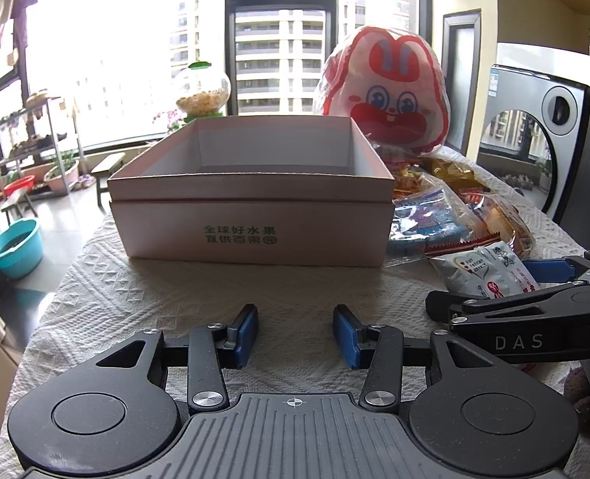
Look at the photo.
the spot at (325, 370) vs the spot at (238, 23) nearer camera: the spot at (325, 370)
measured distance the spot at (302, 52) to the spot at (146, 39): 1.12 meters
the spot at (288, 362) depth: 0.14 meters
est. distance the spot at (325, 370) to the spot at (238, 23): 2.06 meters
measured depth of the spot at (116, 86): 1.68 meters
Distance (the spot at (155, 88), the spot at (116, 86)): 0.34 meters
